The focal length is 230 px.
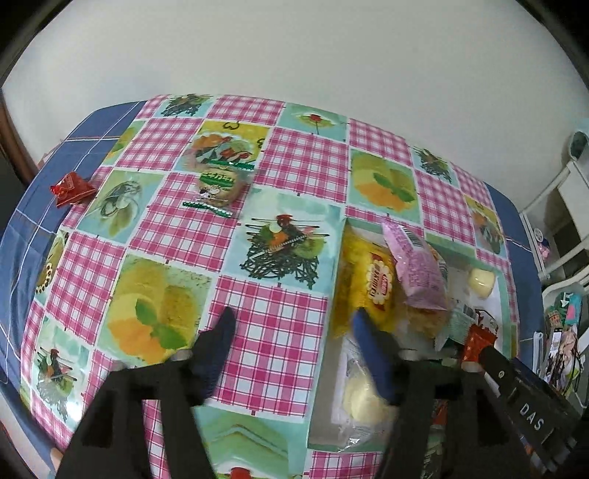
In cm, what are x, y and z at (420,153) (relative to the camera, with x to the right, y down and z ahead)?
(24.8, -19.4, 36.2)

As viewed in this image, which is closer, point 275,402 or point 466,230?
point 275,402

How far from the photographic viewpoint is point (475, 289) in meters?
0.247

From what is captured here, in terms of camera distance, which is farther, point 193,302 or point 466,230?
point 466,230

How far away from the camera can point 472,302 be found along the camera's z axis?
24.5 centimetres

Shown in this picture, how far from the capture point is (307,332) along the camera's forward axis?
0.689 feet

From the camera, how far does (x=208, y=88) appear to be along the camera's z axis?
34.2 cm

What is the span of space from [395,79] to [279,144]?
249 millimetres

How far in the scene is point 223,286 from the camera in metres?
0.219

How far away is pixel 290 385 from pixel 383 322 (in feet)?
0.340

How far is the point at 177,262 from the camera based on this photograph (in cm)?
22.1

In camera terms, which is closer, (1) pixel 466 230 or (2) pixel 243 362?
(2) pixel 243 362

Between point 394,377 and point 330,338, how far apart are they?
4.55 inches

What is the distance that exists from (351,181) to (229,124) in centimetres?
21.8

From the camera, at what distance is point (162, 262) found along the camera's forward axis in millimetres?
218

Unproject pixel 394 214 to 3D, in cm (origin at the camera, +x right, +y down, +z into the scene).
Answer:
(14.0, -5.4, 28.9)

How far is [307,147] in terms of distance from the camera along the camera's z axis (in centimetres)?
31.8
